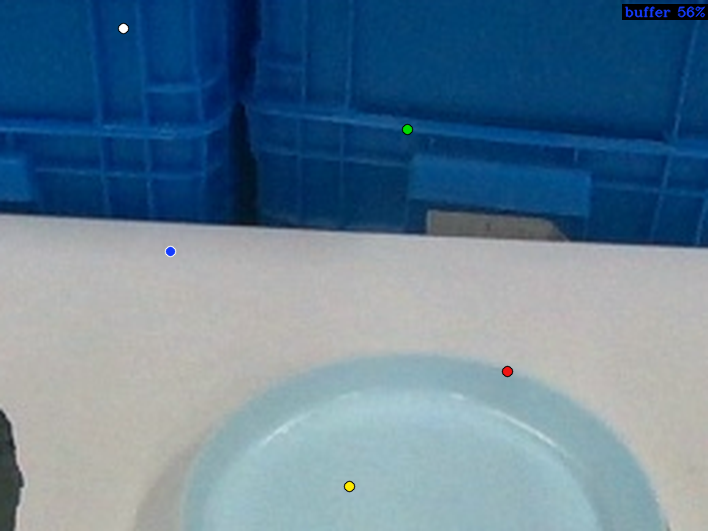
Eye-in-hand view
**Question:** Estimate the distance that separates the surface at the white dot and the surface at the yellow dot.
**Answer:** Best guess: 27.5 cm.

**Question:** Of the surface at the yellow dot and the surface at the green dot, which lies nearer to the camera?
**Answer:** It looks like the surface at the yellow dot is nearer.

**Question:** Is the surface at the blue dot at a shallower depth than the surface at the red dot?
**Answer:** No.

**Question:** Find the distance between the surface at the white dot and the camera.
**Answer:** I'd say 57.6 cm.

